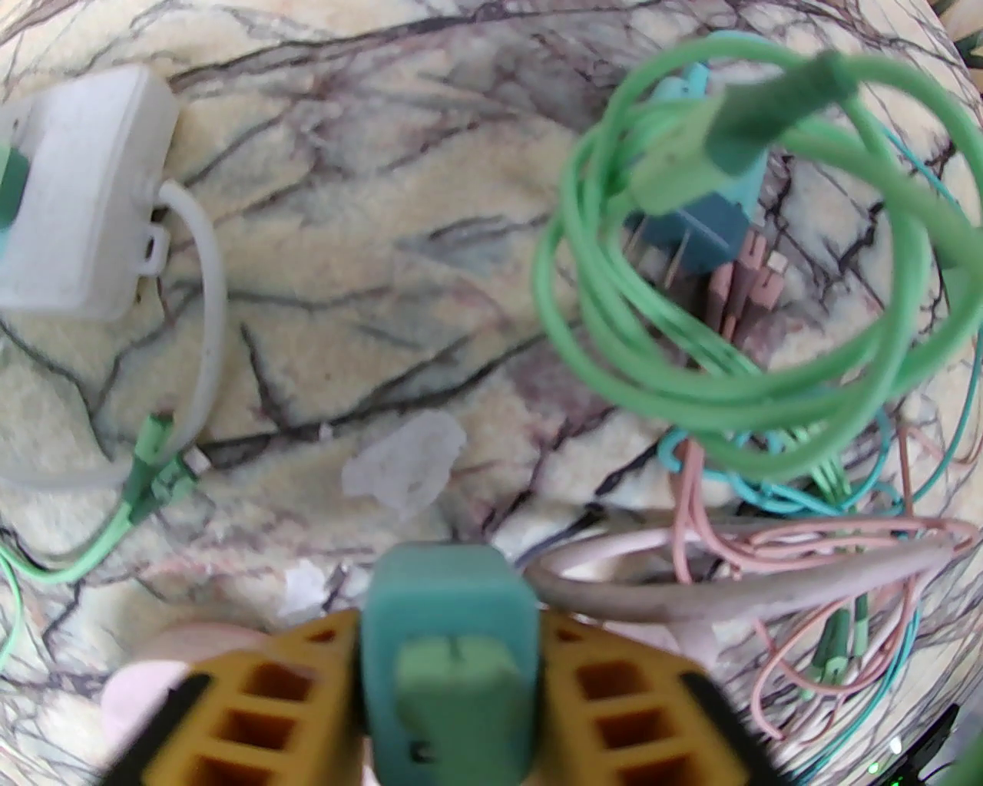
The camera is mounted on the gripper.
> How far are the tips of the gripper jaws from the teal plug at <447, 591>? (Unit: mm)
Roughly 26 mm.
